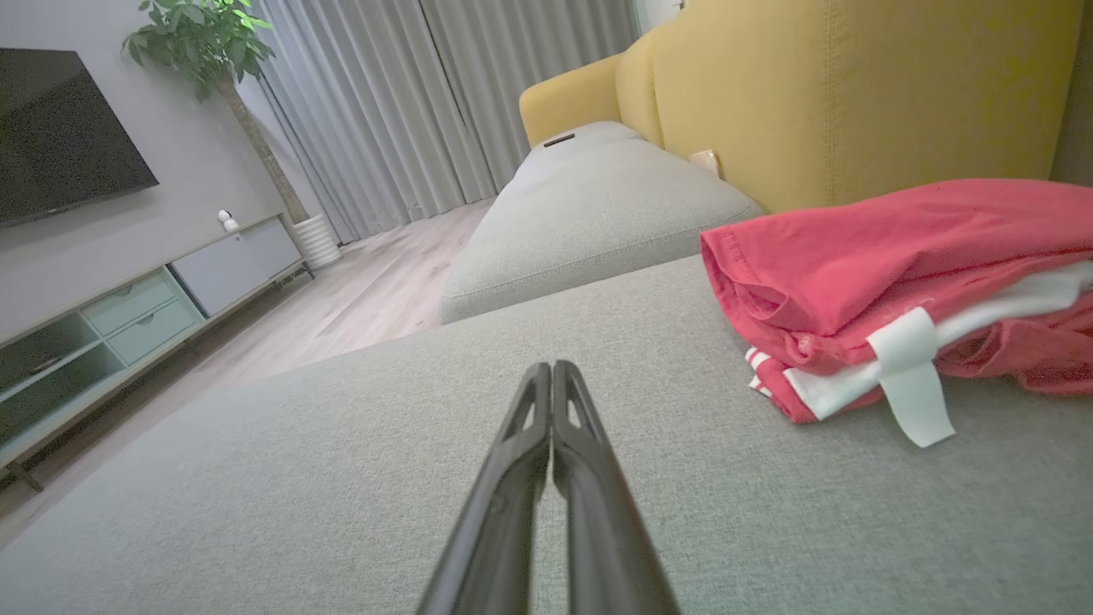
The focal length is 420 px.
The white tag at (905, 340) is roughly 2.5 cm across.
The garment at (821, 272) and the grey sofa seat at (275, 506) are 36.7 cm apart.
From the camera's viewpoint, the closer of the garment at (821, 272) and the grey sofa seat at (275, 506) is the garment.
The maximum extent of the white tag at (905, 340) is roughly 5.5 cm.
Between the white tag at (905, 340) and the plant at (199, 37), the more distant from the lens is the plant.
